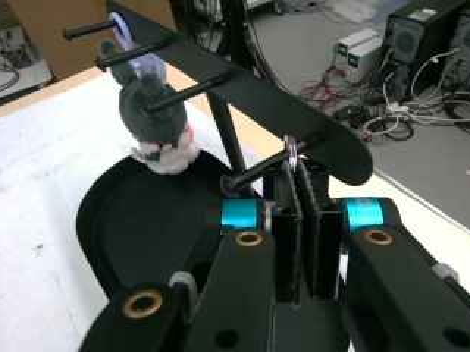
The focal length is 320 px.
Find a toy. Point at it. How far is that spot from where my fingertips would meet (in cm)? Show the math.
Where the fingertips would meet: pixel (285, 194), depth ≈ 11.2 cm
Toy: pixel (162, 129), depth ≈ 28.1 cm
Forward = object depth - fingertip depth = 28.1 - 11.2 = 16.9 cm
Right of the fingertips ≈ -9.4 cm
Down from the fingertips ≈ -4.7 cm
Distance = √(forward² + right² + down²) = √(16.9² + (-9.4)² + (-4.7)²) = 19.9 cm
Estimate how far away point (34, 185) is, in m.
0.392
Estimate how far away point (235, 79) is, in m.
0.152
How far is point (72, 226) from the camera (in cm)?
34.3
